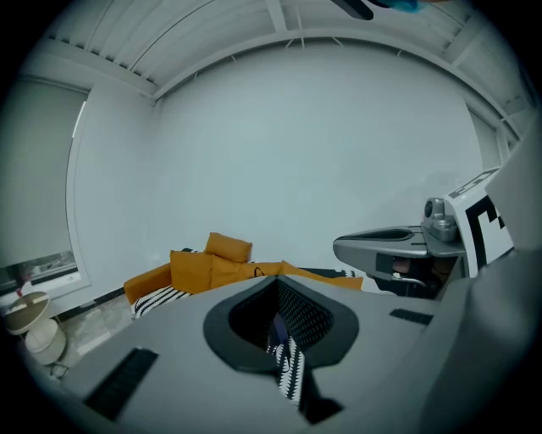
Measure the spot at (173,123) to the sofa at (203,267), straight line. Round it.
164 centimetres

When you look at this photo, can you tell me which of the two, the sofa at (203,267) or the spot at (173,123), is positioned farther away from the camera that took it?
the spot at (173,123)

Checking: how far is the spot at (322,116) from my camera right now? Round it.
73 centimetres

Give me the depth of the spot at (290,242). Round it.
85 centimetres

Please report the distance between the lens and the spot at (302,240). Round it.
83 centimetres

What's the depth to the spot at (322,238)? Round it.
80 centimetres

